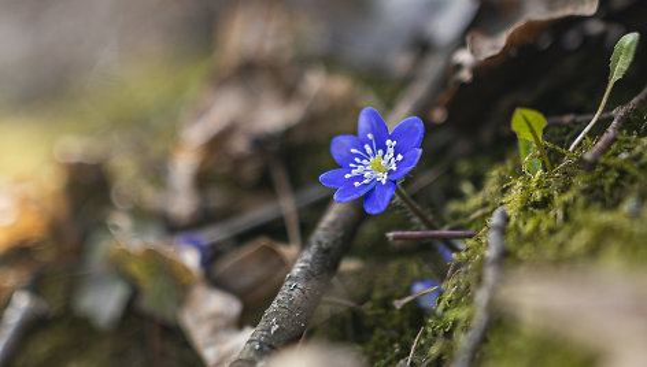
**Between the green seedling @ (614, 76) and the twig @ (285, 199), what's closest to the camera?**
The green seedling is nearer the lens.

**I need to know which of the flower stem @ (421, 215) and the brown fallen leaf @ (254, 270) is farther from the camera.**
The brown fallen leaf is the farther one.

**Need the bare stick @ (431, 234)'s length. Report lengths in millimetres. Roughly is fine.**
About 20 millimetres, I think.

